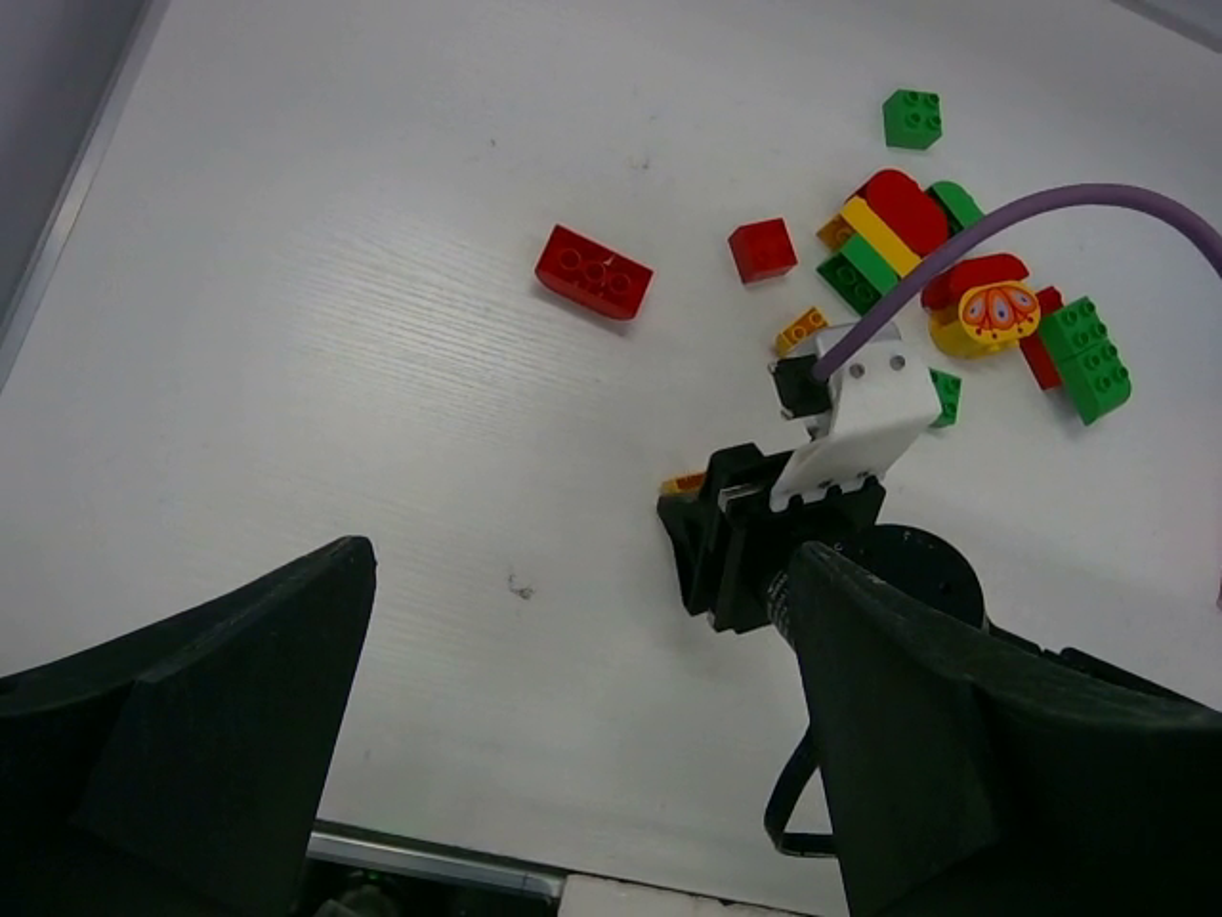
When the square four-studded green brick at column 909, row 113 is moved to the green double brick at column 854, row 272, is the motion up or down in the image?
Answer: down
From this view, does the square four-studded green brick at column 909, row 113 appear wider than 80mm? Write 1 for yes and 0 for no.
Answer: 0
Would moving the green double brick at column 854, row 272 left or right bring it to the horizontal centre of the image?
Answer: left
In which direction, left or right, would the square four-studded green brick at column 909, row 113 need to slide to be horizontally centred in this wrist-camera image?
Answer: left
